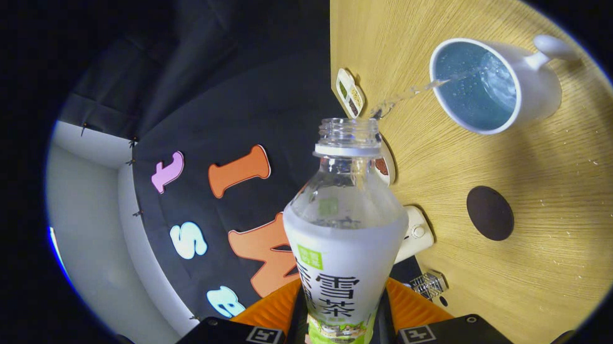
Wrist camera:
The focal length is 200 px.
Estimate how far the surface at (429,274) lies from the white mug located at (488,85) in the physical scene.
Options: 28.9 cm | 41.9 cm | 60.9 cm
60.9 cm
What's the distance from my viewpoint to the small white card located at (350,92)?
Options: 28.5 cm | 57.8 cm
57.8 cm
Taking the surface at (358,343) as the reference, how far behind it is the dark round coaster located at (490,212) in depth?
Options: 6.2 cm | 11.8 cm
11.8 cm
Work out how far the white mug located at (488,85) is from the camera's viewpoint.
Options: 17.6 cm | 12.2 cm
12.2 cm
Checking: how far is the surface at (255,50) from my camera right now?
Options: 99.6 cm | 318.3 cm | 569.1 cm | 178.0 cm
99.6 cm
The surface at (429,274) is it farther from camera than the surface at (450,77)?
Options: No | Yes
Yes
